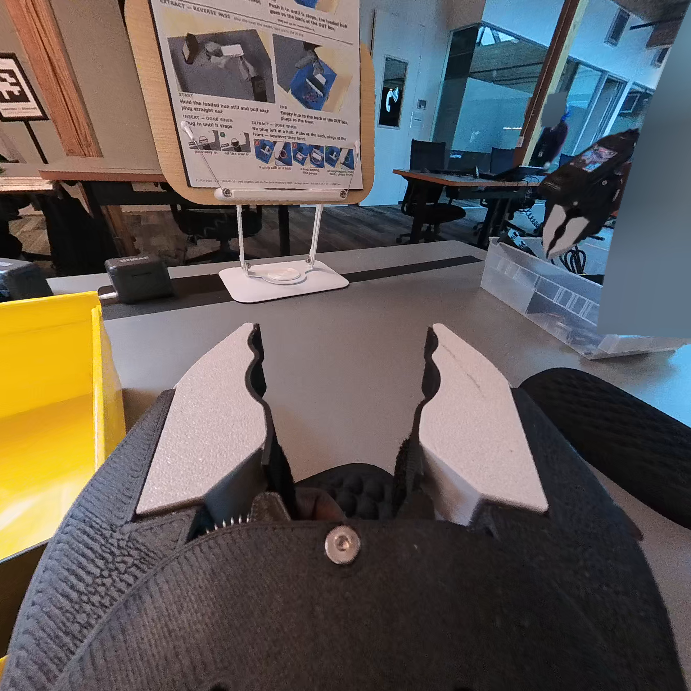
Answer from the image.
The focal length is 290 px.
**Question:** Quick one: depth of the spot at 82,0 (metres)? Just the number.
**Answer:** 4.095

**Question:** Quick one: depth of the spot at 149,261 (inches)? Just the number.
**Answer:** 17.6

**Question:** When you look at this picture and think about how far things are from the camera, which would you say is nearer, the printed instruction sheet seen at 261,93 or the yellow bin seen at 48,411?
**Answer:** yellow bin

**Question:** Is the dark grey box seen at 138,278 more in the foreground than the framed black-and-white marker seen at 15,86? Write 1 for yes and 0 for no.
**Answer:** 1

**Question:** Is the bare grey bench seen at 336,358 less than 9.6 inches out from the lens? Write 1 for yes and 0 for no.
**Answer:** 0

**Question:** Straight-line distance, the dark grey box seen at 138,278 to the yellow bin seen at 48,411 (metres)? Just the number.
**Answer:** 0.239

